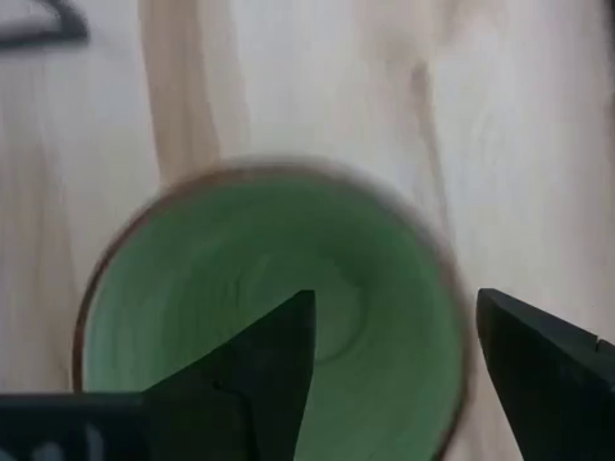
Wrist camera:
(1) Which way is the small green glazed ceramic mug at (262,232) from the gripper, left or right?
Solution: left
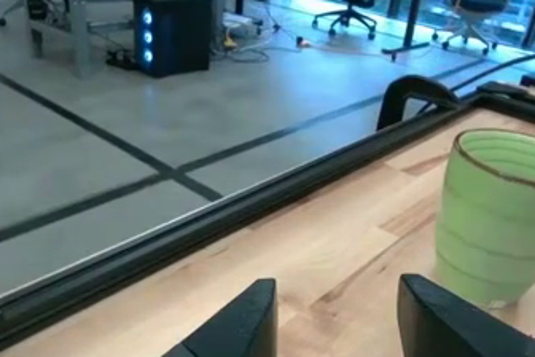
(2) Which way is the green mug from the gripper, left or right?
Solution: right
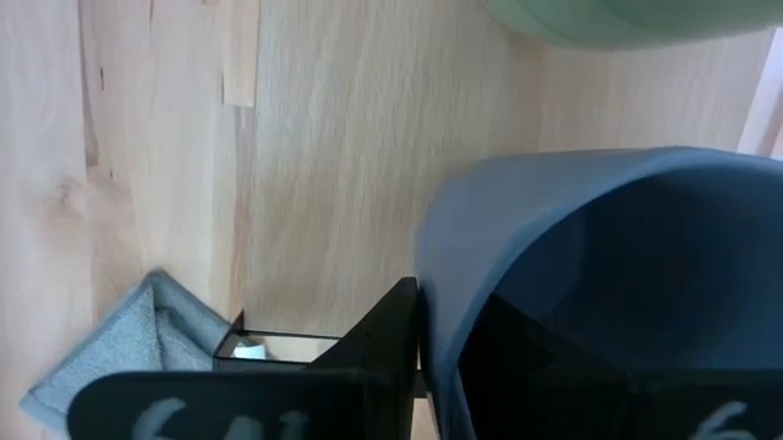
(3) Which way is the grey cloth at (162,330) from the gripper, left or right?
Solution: left
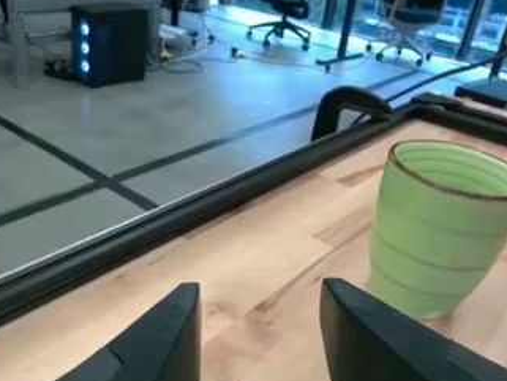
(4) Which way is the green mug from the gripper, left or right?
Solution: right
